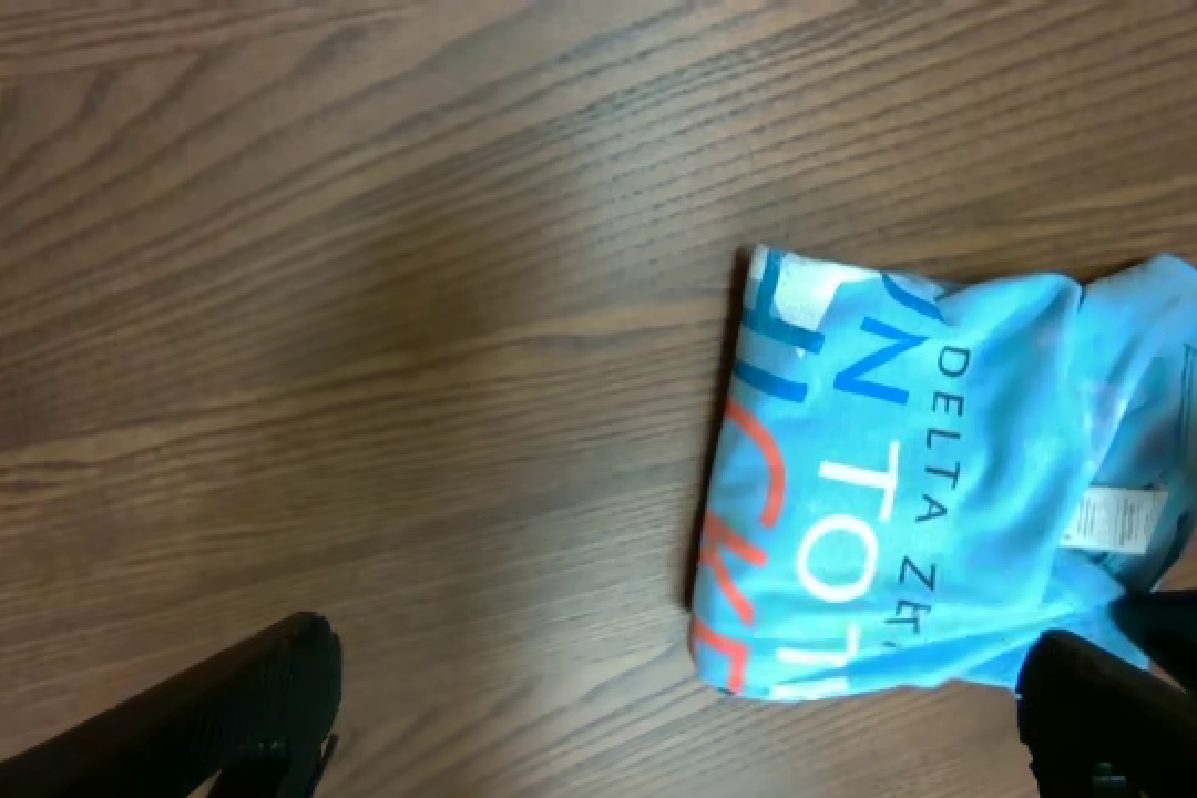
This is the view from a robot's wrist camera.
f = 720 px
Which one would be bigger if you held them side by side, the blue cloth at pixel (940, 402) or the white label at pixel (1118, 513)? The blue cloth
How should the white label at pixel (1118, 513) be displaced, using the camera's left/right, up/down and forward/back directions, so that it sits where the blue cloth at pixel (940, 402) is? Report lengths in cm. 8.6 cm to the left, then 5.0 cm up, then 1.8 cm back
